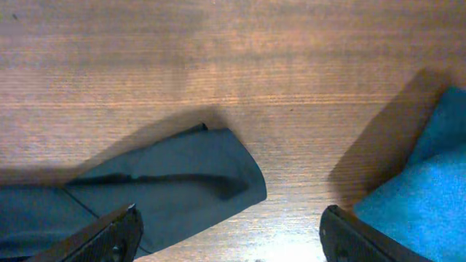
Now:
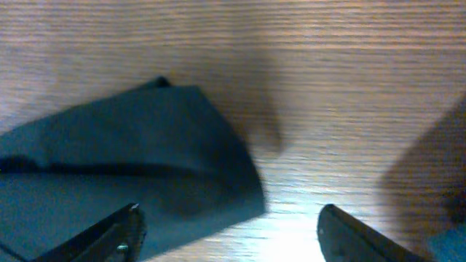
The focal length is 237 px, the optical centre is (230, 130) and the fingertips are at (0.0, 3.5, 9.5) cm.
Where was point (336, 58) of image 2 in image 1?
[297, 109]
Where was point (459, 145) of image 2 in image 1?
[368, 154]
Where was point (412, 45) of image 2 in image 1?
[336, 101]
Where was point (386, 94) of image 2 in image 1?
[326, 128]
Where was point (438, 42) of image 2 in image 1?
[349, 99]
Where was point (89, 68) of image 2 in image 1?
[156, 119]
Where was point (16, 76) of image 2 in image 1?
[111, 125]
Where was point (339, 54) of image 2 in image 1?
[299, 107]
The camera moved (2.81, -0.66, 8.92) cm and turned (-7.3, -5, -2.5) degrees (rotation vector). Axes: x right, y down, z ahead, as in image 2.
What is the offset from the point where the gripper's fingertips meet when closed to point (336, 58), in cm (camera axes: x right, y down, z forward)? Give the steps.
Same point in image 1: (297, 109)
Lens distortion: small
Without the rotation = (297, 109) rotated by (7.3, 5, 2.5) degrees = (323, 81)
Parallax in y = 81 - 58 = 23 px
Pixels from centre = 81 - 130 = -49 px
Depth = (focal length * move down - pixels from centre * move ahead) / parallax = (237 * (-0.66) - (-49) * 8.92) / 23 = (-156.42 - (-437.08)) / 23 = 280.66 / 23 = 12.2 cm
Right of the camera = (x - centre x) * depth / focal length = (336 - 230) * 12.2 / 237 = 5.5 cm
Down from the camera = (y - centre y) * depth / focal length = (58 - 130) * 12.2 / 237 = -3.7 cm
From the fingertips = (right, down, depth) - fingertips = (5.5, -3.7, 12.2) - (0.0, 3.5, 9.5) = (5.5, -7.2, 2.7) cm
Between the fingers? no
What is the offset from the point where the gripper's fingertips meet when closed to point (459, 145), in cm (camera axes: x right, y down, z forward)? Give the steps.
Same point in image 1: (368, 154)
Lens distortion: small
Without the rotation = (368, 154) rotated by (7.3, 5, 2.5) degrees = (396, 131)
Parallax in x = 396 - 459 = -63 px
Pixels from centre = 396 - 230 = 166 px
Depth = (focal length * move right - pixels from centre * move ahead) / parallax = (237 * 2.81 - 166 * 8.92) / (-63) = (665.97 - 1480.72) / (-63) = -814.75 / (-63) = 12.9 cm
Right of the camera ≈ 12.6 cm
Down from the camera ≈ 0.9 cm
From the fingertips = (right, down, depth) - fingertips = (12.6, 0.9, 12.9) - (0.0, 3.5, 9.5) = (12.6, -2.6, 3.4) cm
Between the fingers? no
